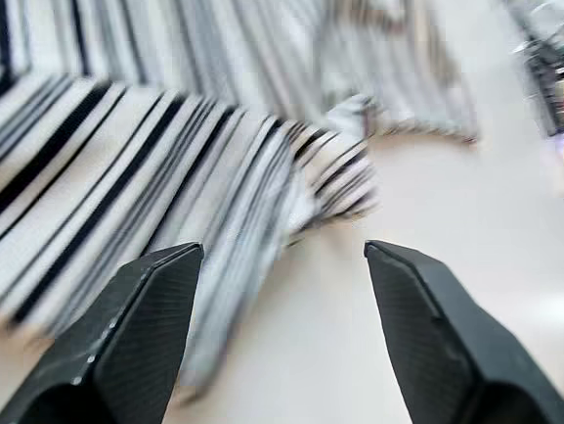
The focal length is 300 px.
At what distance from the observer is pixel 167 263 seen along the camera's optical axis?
0.249ft

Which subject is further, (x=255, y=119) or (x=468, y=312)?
(x=255, y=119)

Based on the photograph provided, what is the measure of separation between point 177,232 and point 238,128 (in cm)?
6.7

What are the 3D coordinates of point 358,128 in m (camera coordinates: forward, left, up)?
(0.211, -0.054, 0.058)

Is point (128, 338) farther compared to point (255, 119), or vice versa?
point (255, 119)

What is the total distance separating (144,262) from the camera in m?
0.07

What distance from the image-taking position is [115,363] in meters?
0.05

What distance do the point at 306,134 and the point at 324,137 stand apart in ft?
0.04

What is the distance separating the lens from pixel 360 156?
19.1cm

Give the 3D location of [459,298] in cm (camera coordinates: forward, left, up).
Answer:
(6.0, -3.7, -1.8)

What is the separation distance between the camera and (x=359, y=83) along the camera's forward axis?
0.806 ft

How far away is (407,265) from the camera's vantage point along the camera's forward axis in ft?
0.23

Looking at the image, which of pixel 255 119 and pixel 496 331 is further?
pixel 255 119

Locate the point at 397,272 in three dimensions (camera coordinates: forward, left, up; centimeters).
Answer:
(7.4, -2.9, -1.5)

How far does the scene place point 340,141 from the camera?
0.616 feet

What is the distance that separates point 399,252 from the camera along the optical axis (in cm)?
8.0

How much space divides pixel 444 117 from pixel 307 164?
228 millimetres

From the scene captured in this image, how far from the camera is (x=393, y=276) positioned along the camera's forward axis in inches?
3.02

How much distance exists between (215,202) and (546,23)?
1.03m

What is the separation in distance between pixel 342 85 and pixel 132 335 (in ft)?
0.73
